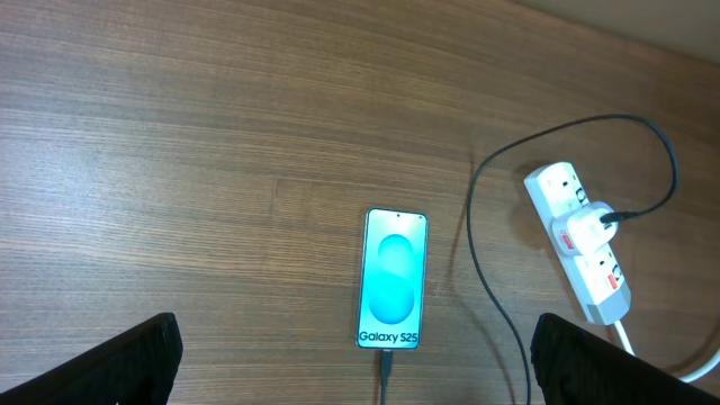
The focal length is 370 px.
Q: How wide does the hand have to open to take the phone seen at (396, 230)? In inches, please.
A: About 2.7in.
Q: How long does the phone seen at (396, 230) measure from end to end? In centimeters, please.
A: About 14.5cm.
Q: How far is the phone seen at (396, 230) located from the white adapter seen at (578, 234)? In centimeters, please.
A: About 20.5cm.
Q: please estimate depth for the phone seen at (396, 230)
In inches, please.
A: About 15.7in.
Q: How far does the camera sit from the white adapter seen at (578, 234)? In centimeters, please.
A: About 40.6cm.
